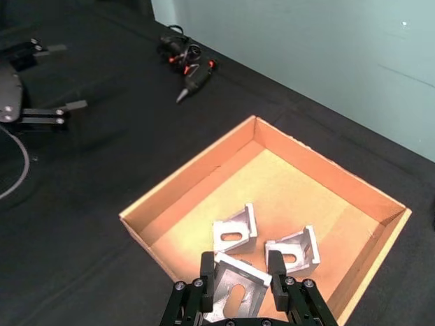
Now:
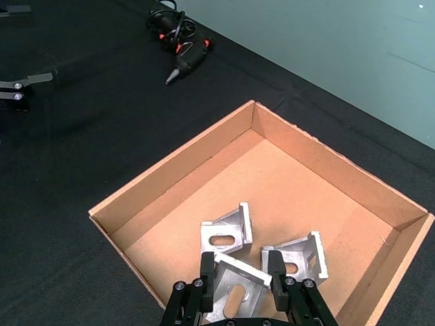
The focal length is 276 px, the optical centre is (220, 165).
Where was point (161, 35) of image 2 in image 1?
[171, 59]
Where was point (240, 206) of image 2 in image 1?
[246, 207]
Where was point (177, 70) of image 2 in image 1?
[186, 90]
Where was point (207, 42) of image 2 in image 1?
[211, 63]
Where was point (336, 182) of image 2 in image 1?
[329, 184]
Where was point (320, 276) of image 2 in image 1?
[313, 261]
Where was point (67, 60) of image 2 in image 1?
[88, 83]
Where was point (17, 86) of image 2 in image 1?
[58, 112]
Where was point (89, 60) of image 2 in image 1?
[108, 82]
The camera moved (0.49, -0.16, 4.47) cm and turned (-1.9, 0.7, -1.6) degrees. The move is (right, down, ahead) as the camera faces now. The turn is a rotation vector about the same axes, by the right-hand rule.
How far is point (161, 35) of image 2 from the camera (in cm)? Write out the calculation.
In image 1: (171, 59)
Lens distortion: small
Corrected for the turn = (171, 59) rotated by (1.9, -0.7, 1.6) degrees = (170, 47)
Parallax in y = 47 - 35 = 12 px
Pixels from centre = 47 - 165 = -118 px
Depth = (focal length * move down - pixels from centre * move ahead) / parallax = (276 * (-0.16) - (-118) * 4.47) / 12 = (-44.16 - (-527.46)) / 12 = 483.3 / 12 = 40.3 cm
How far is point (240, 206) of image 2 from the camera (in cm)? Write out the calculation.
In image 1: (246, 207)
Lens distortion: small
Corrected for the turn = (246, 207) rotated by (1.9, -0.7, 1.6) degrees = (241, 198)
Parallax in y = 198 - 206 = -8 px, too small to triangulate
Depth by eye: about 22.2 cm
